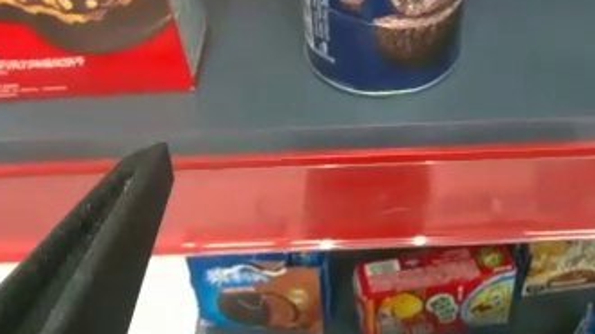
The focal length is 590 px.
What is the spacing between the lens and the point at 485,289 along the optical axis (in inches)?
20.63

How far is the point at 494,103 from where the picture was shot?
222 millimetres

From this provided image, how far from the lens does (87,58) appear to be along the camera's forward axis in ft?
0.773

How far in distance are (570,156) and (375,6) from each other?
88 millimetres

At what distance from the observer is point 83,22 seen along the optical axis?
225mm

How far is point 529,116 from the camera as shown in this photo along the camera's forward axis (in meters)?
0.215

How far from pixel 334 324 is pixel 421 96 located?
39.5cm

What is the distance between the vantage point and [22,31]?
229mm

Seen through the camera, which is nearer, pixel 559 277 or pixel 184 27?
pixel 184 27

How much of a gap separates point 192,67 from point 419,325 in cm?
39.4

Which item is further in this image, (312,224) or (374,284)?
(374,284)

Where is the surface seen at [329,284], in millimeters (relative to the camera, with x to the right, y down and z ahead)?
(31, 111, 550)

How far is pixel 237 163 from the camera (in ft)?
0.720

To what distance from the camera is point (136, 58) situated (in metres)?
0.235

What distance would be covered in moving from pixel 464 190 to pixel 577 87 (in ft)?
0.207

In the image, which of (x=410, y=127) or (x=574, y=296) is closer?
(x=410, y=127)

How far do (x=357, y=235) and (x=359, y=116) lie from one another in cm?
4.6

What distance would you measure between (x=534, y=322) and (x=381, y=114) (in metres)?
0.420

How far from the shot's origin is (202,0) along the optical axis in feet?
0.955

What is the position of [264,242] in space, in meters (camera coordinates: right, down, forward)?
(-0.013, 0.030, 0.232)

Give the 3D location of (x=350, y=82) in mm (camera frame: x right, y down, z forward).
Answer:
(21, -33, 232)
